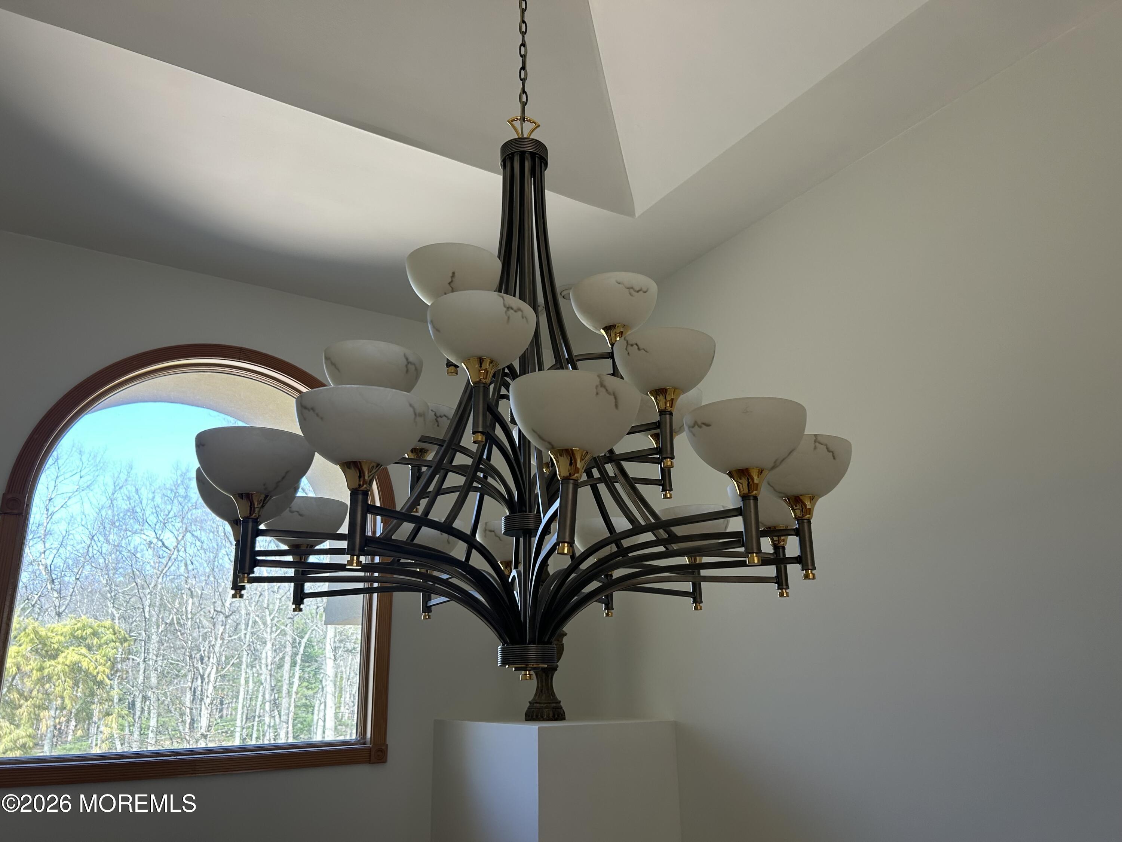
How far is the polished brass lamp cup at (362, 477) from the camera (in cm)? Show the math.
Edge pixels: (338, 465), (382, 465)
Actual span ~ 7.0 cm
Span in pixels = 382 - 338 = 44 px
Focal length ~ 840 px
Depth = focal length * actual span / span in pixels = 840 * 7.0 / 44 = 133.6 cm
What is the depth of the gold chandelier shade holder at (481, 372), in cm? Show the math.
Edge pixels: (462, 365), (499, 366)
Actual span ~ 6.5 cm
Span in pixels = sqrt((499 - 462)**2 + (366 - 365)**2) = 37 px
Depth = focal length * actual span / span in pixels = 840 * 6.5 / 37 = 147.6 cm
